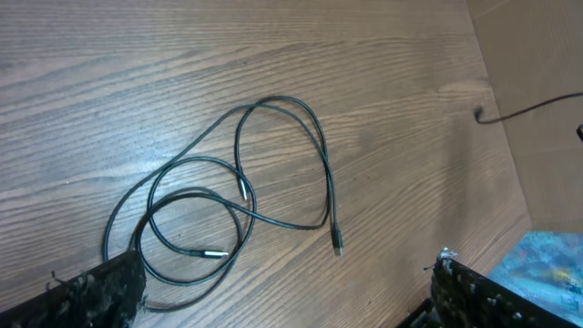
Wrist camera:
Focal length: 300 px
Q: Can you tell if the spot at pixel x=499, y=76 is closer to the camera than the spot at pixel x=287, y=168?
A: No
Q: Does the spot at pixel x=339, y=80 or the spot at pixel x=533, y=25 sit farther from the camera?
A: spot at pixel x=533, y=25
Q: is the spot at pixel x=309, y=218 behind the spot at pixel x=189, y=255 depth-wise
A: Yes
